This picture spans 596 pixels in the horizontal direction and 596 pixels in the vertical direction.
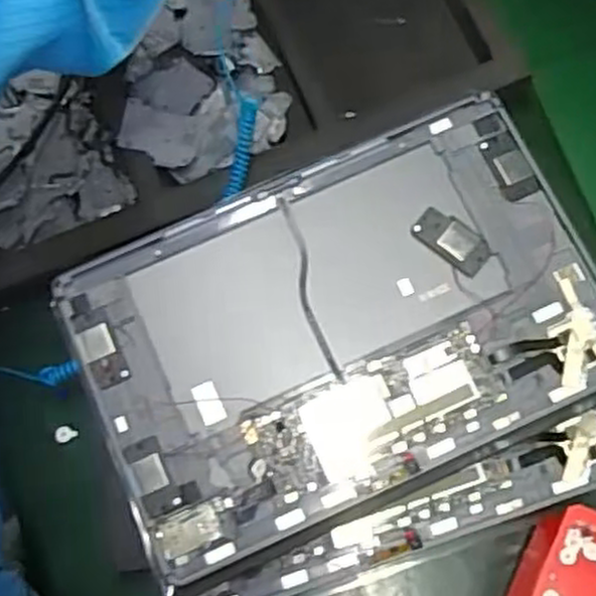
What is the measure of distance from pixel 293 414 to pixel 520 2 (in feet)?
1.11

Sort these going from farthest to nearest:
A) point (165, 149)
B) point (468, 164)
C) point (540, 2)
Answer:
point (540, 2) > point (165, 149) > point (468, 164)

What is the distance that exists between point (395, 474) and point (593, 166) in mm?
258

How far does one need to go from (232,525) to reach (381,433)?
0.277 feet

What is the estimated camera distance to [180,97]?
469 millimetres

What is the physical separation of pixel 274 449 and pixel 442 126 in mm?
195

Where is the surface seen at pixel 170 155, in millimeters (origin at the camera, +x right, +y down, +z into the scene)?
(-77, -86, 463)

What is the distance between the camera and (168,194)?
0.46 metres

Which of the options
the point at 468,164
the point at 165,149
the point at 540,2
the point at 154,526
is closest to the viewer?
the point at 154,526

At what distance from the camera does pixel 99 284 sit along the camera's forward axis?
0.40 m

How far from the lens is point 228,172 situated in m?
0.47

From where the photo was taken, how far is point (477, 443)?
0.37m

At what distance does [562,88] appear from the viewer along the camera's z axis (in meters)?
0.51

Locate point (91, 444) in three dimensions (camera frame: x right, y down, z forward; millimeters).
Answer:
(-125, 88, 454)

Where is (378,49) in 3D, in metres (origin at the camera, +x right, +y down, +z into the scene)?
(0.051, -0.159, 0.491)

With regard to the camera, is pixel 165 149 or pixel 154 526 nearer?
pixel 154 526

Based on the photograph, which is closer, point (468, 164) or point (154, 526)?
point (154, 526)

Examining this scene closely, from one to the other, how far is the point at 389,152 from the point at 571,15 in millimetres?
204

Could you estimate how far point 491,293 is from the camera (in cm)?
38.7

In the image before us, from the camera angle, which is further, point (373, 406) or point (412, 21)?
point (412, 21)

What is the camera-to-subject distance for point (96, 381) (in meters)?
0.38

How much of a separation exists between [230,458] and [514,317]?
0.16 meters

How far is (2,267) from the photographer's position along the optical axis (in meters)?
0.45
